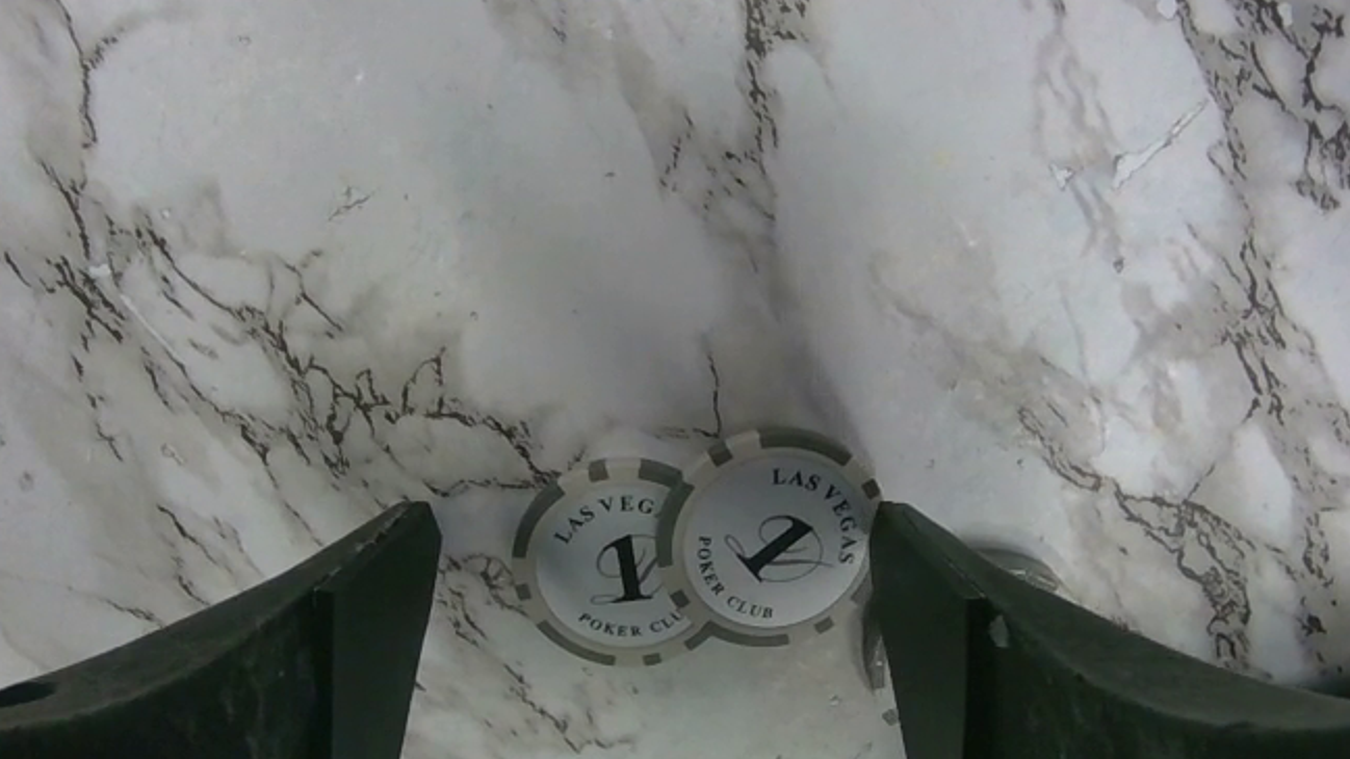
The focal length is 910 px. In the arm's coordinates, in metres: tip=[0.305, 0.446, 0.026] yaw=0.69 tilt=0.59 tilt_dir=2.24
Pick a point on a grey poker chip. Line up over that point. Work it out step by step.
Grey poker chip: pixel (595, 599)
Going straight down, the gripper lands at: (658, 505)
Offset right in the image: about -0.012 m
Offset up in the image: about -0.019 m
Image right, in the arm's axes = (cos(yaw), sin(yaw)) = (cos(0.69), sin(0.69)) = (0.771, 0.637)
Image up, in the arm's axes = (-sin(yaw), cos(yaw)) = (-0.637, 0.771)
Move = offset right * image right + offset up * image up = -0.012 * (0.771, 0.637) + (-0.019) * (-0.637, 0.771) = (0.003, -0.022) m
Target = tip + move = (0.305, 0.446) + (0.003, -0.022) = (0.308, 0.424) m
Length of the move = sqrt(0.003^2 + (-0.022)^2) = 0.022 m
Lined up before moving (within 0.02 m)? 0.022 >= 0.02, so no
